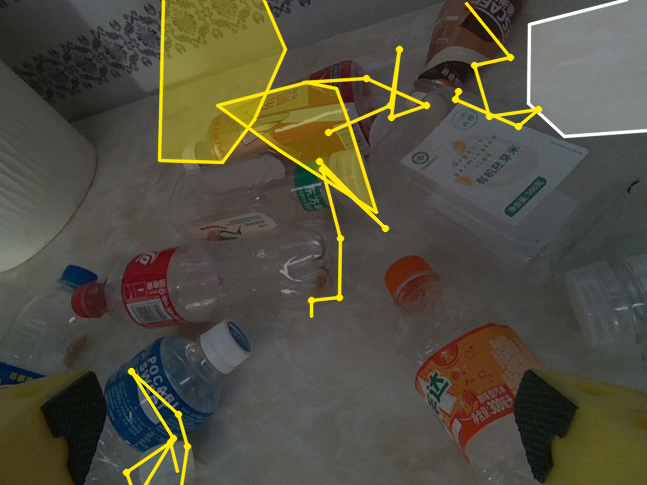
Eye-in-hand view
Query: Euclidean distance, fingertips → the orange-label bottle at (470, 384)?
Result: 4.9 inches
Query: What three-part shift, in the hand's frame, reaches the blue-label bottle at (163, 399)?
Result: 3.5 inches left / 5.1 inches down / 4.6 inches forward
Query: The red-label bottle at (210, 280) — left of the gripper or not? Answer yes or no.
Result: yes
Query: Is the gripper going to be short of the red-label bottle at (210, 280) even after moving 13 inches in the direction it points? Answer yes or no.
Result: no
